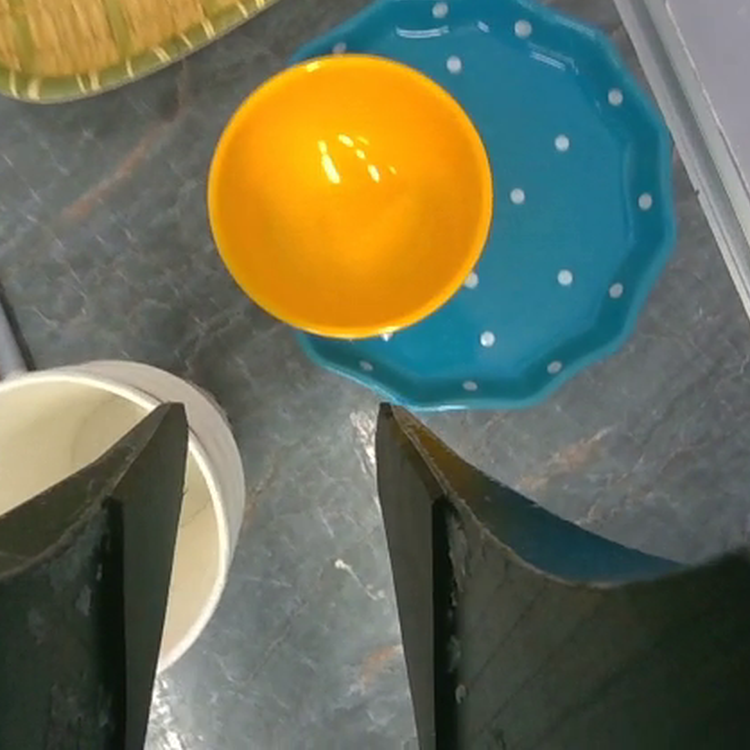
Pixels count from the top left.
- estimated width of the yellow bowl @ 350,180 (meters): 0.111
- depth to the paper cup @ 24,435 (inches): 9.4
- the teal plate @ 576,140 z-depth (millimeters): 333
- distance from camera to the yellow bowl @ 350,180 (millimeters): 310
